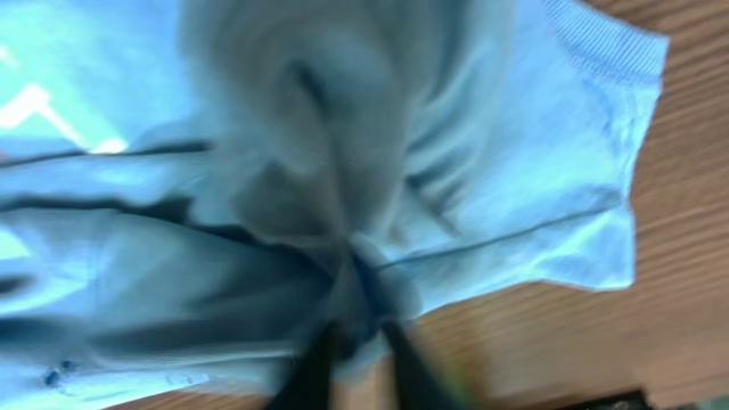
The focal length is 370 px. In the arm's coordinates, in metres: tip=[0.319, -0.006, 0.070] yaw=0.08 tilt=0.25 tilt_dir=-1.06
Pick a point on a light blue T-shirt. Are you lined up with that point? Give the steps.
Light blue T-shirt: pixel (246, 138)
Going straight down, the gripper lands at: (346, 210)
Gap right in the picture: about -0.034 m
Gap up in the picture: about 0.024 m
Picture right, in the arm's axes = (cos(yaw), sin(yaw)) = (cos(0.08), sin(0.08)) = (0.997, 0.080)
Picture up, in the arm's axes = (-sin(yaw), cos(yaw)) = (-0.080, 0.997)
Move = gap right * picture right + gap up * picture up = -0.034 * (0.997, 0.080) + 0.024 * (-0.080, 0.997) = (-0.036, 0.021) m
Target = tip + move = (0.319, -0.006) + (-0.036, 0.021) = (0.283, 0.015) m
Distance to move = sqrt((-0.036)^2 + 0.021^2) = 0.042 m
Lined up (within 0.02 m)? 0.042 >= 0.02, so no
